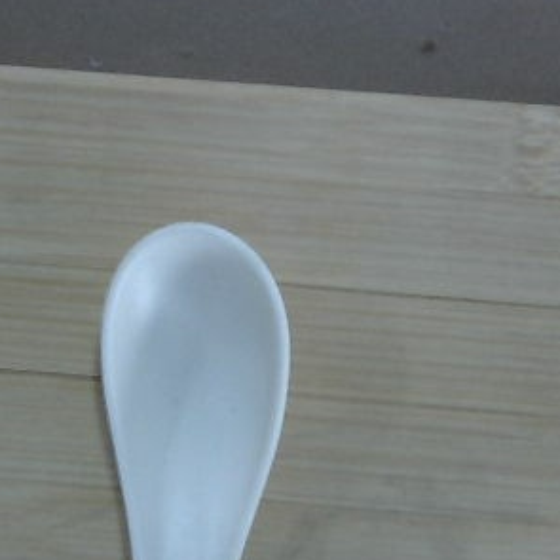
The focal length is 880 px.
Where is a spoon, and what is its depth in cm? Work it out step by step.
Pixel: (194, 346)
Edge pixels: (116, 449), (274, 449)
Apparent span = 274 − 116 = 158 px
Physical span ≈ 3.2 cm
Distance from the camera = focal length × physical span / apparent span = 880 × 3.2 / 158 = 17.8 cm
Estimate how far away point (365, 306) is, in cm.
18.1
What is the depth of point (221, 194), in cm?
18.2
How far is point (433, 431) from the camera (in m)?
0.18
